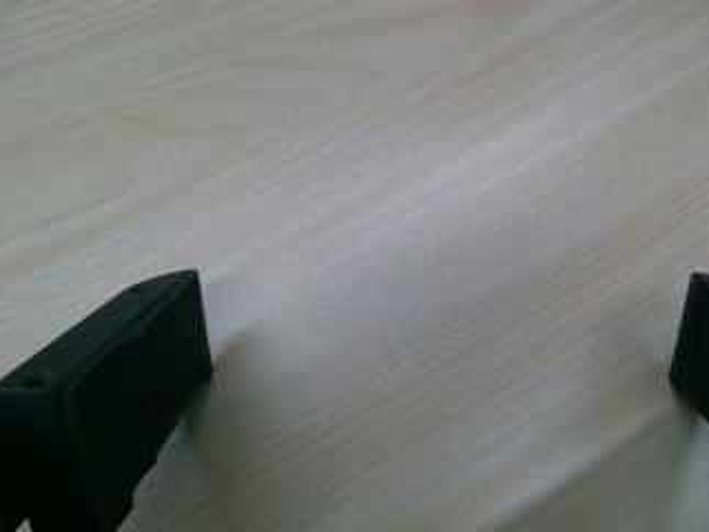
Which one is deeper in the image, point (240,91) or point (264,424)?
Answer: point (240,91)
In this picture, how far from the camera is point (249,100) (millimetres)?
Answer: 135
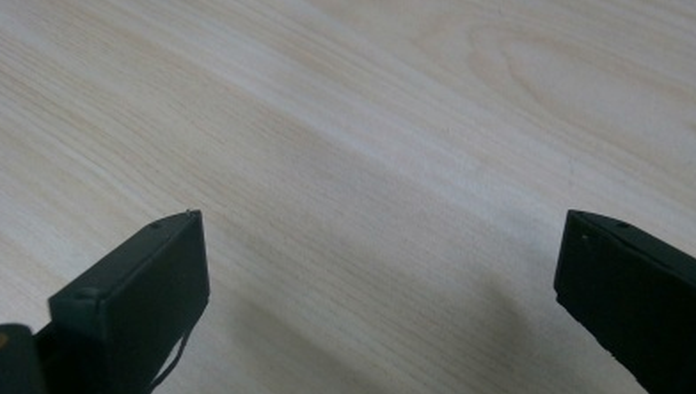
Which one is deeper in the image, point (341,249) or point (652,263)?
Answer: point (341,249)
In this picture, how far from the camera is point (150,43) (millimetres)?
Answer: 146
